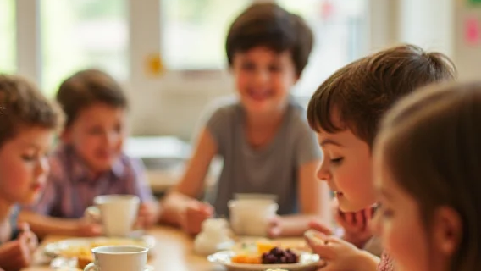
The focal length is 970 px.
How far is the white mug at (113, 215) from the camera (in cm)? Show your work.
Edges: (86, 213), (138, 213)
True size ≈ 13.9 cm
Size in pixels = 138 - 86 = 52 px
Depth = focal length · true size / size in pixels = 970 · 13.9 / 52 = 259.3 cm
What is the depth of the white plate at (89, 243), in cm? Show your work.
Edges: (43, 247), (155, 242)
True size ≈ 27.8 cm
Size in pixels = √((155 - 43)² + (247 - 242)²) = 112 px
Depth = focal length · true size / size in pixels = 970 · 27.8 / 112 = 240.8 cm
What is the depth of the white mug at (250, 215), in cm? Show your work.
Edges: (228, 208), (277, 208)
True size ≈ 13.3 cm
Size in pixels = 277 - 228 = 49 px
Depth = focal length · true size / size in pixels = 970 · 13.3 / 49 = 263.3 cm
